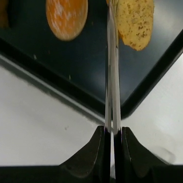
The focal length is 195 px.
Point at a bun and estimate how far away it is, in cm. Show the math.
Position in the image: (66, 7)
Edge pixels: (46, 10), (87, 10)
Apparent span = 87 − 46 = 41 px
Real span ≈ 5.5 cm
Distance = focal length × real span ÷ apparent span = 195 × 5.5 ÷ 41 = 26.2 cm
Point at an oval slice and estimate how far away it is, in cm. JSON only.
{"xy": [135, 10], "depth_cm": 19.9}
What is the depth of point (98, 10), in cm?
28.7
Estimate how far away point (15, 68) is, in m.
0.324
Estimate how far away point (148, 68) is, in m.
0.320
